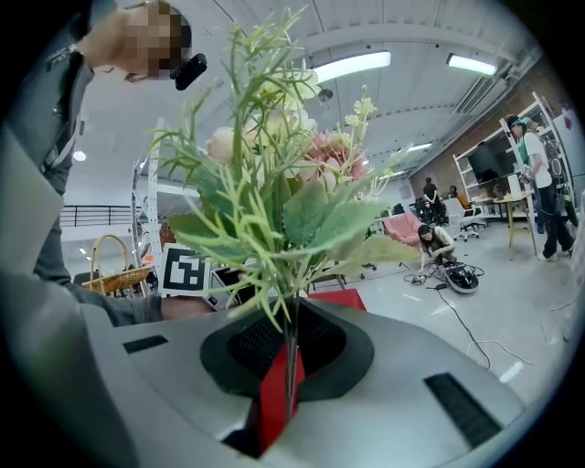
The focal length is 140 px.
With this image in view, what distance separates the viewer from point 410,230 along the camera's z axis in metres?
2.140

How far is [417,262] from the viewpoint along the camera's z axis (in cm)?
180.8

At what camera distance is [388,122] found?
2.260 meters

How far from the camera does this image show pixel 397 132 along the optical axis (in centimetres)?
259.5

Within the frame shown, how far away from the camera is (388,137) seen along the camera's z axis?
9.294 feet

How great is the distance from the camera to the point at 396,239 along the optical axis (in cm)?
210.3

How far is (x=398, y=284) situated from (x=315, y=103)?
2.913 metres

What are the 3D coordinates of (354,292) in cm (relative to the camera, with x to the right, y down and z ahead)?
(18.8, 18.9, 38.5)

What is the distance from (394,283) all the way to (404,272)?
35.6 centimetres

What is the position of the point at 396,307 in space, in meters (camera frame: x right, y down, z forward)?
(1.054, 0.787, 1.112)

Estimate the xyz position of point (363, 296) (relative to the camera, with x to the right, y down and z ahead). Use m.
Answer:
(0.895, 0.842, 1.558)

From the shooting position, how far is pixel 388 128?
2456mm

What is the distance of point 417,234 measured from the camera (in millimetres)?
1885

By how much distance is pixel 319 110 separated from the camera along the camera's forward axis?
184.4cm
